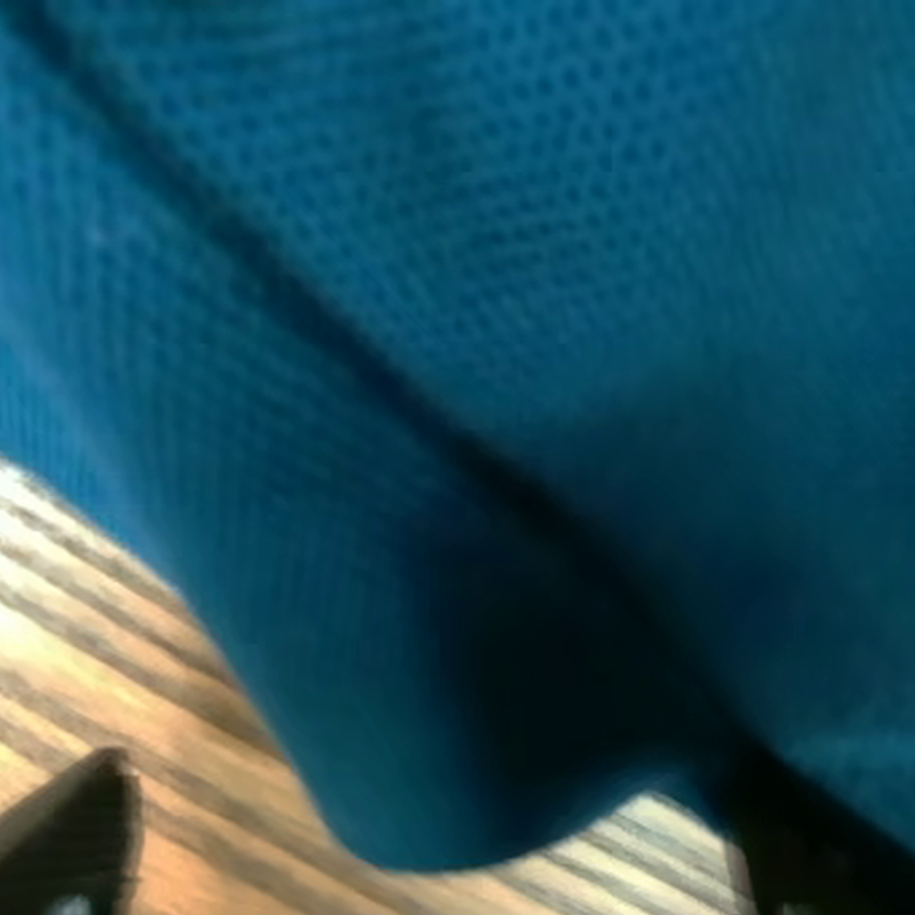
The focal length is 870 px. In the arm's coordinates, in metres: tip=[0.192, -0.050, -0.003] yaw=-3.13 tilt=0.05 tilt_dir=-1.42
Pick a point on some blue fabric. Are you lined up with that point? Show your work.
Blue fabric: at (658, 360)
Spot straight below the gripper: (433, 765)
Error right in the picture ≈ 0.022 m
Error up in the picture ≈ 0.046 m
Picture right, in the arm's axes = (cos(yaw), sin(yaw)) = (cos(-3.13), sin(-3.13)) = (-1.000, -0.012)
Picture up, in the arm's axes = (-sin(yaw), cos(yaw)) = (0.012, -1.000)
Move = error right * picture right + error up * picture up = 0.022 * (-1.000, -0.012) + 0.046 * (0.012, -1.000) = (-0.021, -0.046) m
Target = tip + move = (0.192, -0.050) + (-0.021, -0.046) = (0.171, -0.096) m
Length of the move = sqrt((-0.021)^2 + (-0.046)^2) = 0.051 m
Lined up (within 0.02 m)? 0.051 >= 0.02, so no
